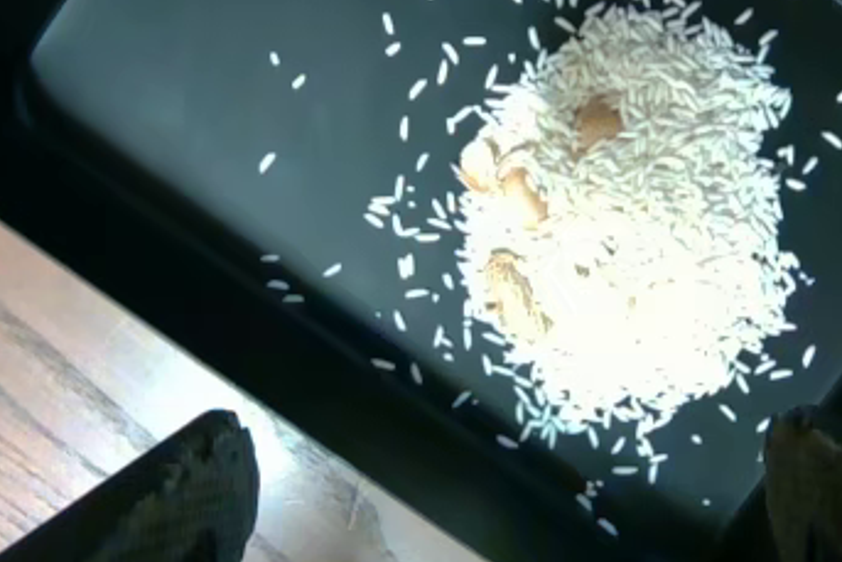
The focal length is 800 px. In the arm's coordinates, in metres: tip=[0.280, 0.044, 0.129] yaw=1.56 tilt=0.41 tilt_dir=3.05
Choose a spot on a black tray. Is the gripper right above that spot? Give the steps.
Black tray: at (87, 94)
Going straight down, the gripper lands at: (485, 263)
Offset right in the image ≈ -0.115 m
Offset up in the image ≈ 0.047 m
Image right, in the arm's axes = (cos(yaw), sin(yaw)) = (cos(1.56), sin(1.56)) = (0.011, 1.000)
Image up, in the arm's axes = (-sin(yaw), cos(yaw)) = (-1.000, 0.011)
Move = offset right · image right + offset up · image up = -0.115 · (0.011, 1.000) + 0.047 · (-1.000, 0.011) = (-0.048, -0.114) m
Target = tip + move = (0.280, 0.044) + (-0.048, -0.114) = (0.232, -0.070) m
Length of the move = √((-0.048)² + (-0.114)²) = 0.124 m
Lined up (within 0.02 m)? 0.124 ≥ 0.02, so no
